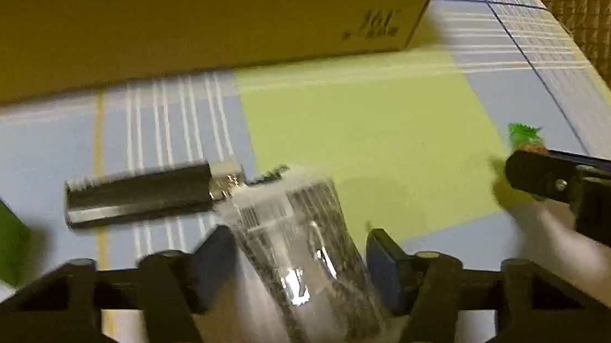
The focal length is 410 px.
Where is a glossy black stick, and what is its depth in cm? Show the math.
Location: (138, 192)
Edges: (150, 169), (158, 219)
Span in the image = √((158 - 150)² + (219 - 169)²) = 51 px
Physical span ≈ 2.2 cm
Distance from the camera = focal length × physical span / span in the image = 410 × 2.2 / 51 = 17.7 cm
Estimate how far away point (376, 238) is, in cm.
13.7
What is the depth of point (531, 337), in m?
0.058
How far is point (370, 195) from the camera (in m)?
0.194
